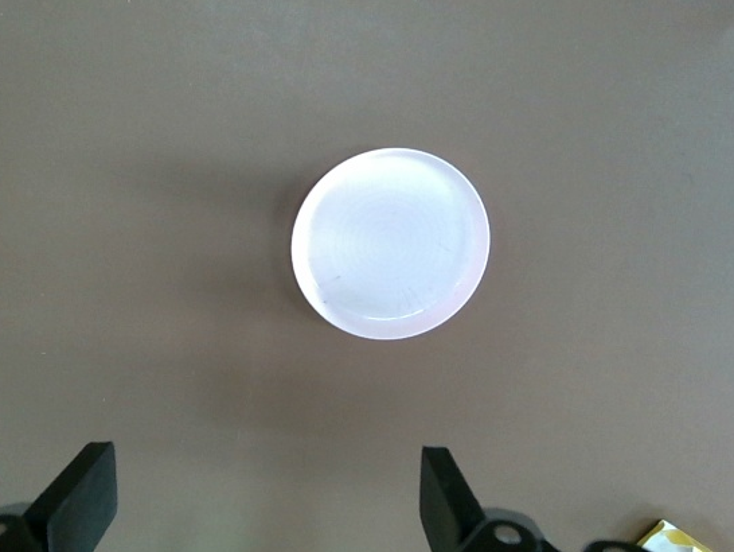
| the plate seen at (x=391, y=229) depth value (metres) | 0.49 |
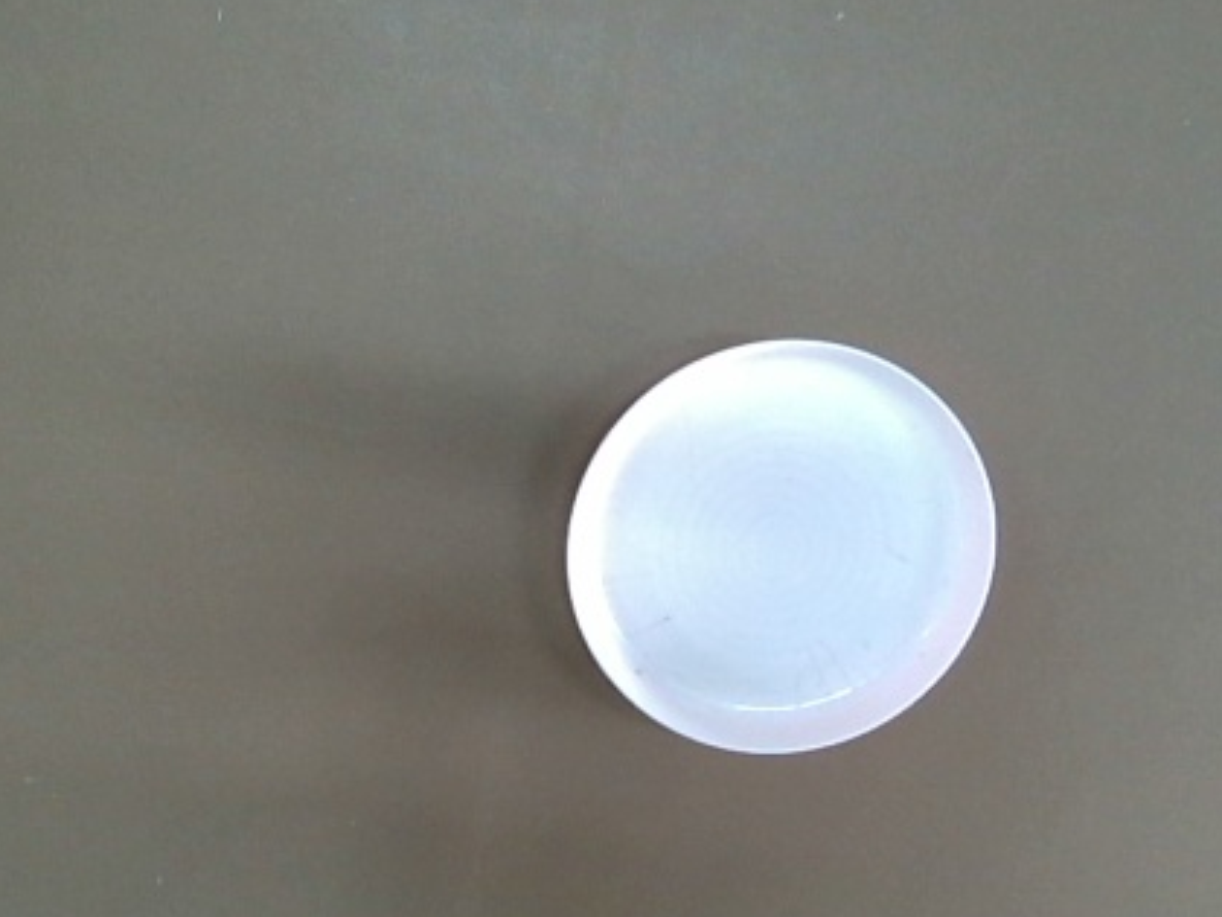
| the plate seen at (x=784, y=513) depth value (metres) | 0.49 |
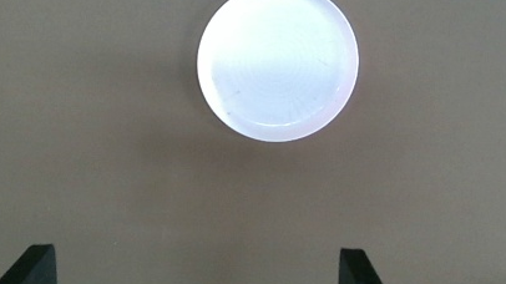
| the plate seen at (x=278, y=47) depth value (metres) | 0.56 |
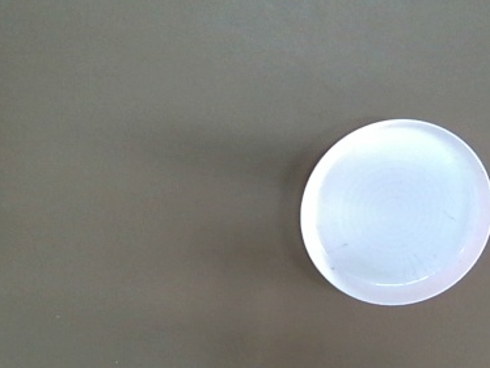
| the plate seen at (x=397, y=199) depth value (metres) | 0.49 |
